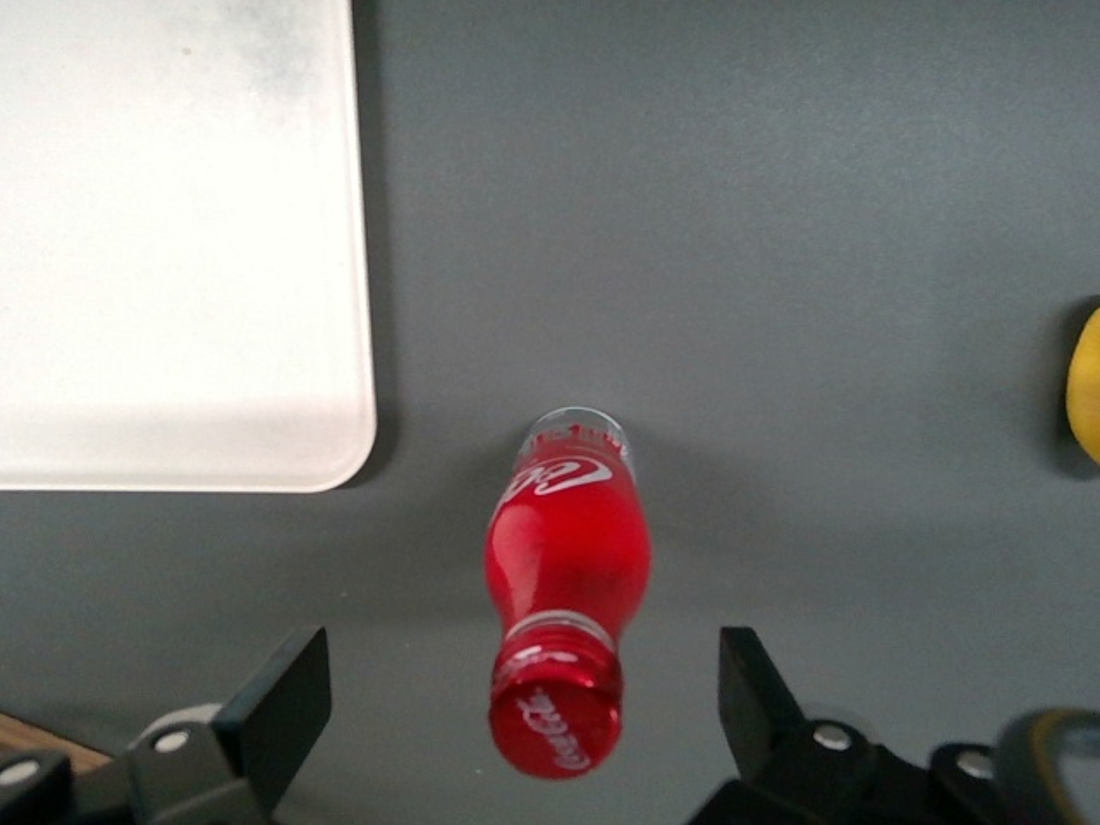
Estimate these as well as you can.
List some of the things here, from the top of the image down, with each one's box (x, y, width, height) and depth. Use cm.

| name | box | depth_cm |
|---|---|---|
| white tray | [0, 0, 376, 492] | 29.6 |
| red Coca-Cola bottle | [486, 407, 164, 372] | 17.8 |

